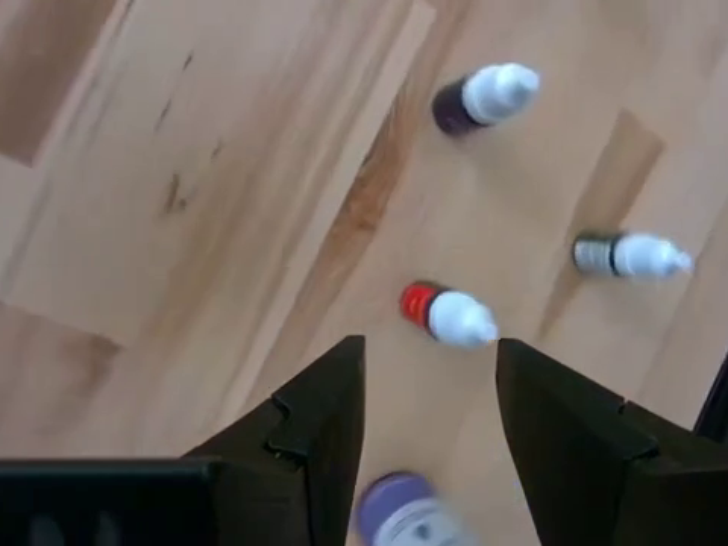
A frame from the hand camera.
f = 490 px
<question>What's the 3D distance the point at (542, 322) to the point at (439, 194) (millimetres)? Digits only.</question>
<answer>75</answer>
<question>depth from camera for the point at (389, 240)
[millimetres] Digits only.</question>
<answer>183</answer>
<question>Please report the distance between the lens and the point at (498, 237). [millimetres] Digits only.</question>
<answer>198</answer>
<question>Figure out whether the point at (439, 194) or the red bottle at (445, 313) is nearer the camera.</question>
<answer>red bottle at (445, 313)</answer>
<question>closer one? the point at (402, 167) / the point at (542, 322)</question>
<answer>point at (402, 167)</answer>
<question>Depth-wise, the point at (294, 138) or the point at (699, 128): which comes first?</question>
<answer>point at (294, 138)</answer>
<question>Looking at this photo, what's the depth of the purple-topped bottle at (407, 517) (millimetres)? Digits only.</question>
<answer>175</answer>
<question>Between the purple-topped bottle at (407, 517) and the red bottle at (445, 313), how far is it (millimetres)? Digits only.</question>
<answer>78</answer>
